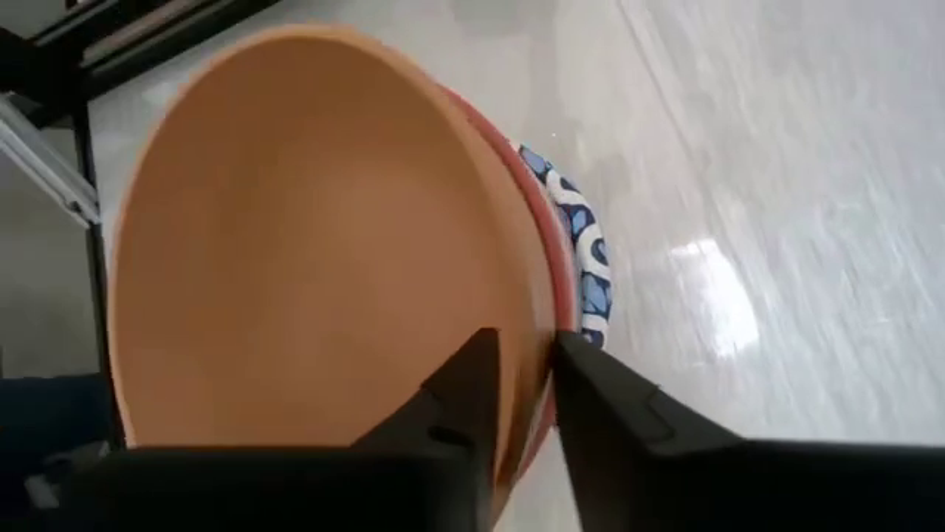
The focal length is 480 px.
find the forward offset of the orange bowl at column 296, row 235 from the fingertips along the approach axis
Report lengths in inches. 2.5 inches.
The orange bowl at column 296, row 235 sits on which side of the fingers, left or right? Left.
